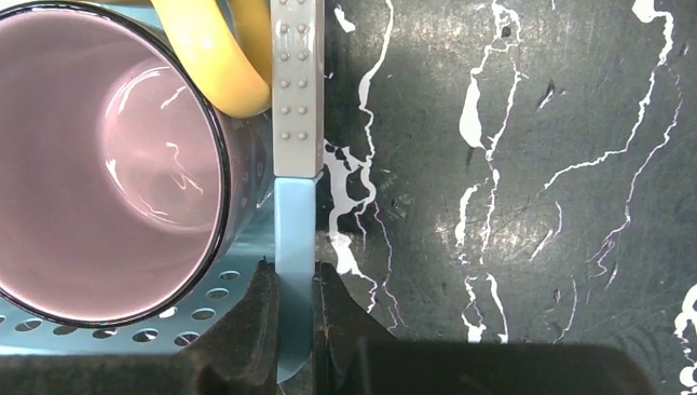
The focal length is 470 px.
The distance between the camera and the point at (x=523, y=65) comes out to 188 millimeters.
The segment joining the point at (x=455, y=195) and the point at (x=146, y=146) has a length of 128 millimeters.
The distance separating the point at (x=619, y=126) and the point at (x=79, y=180) is roughly 205 millimeters.
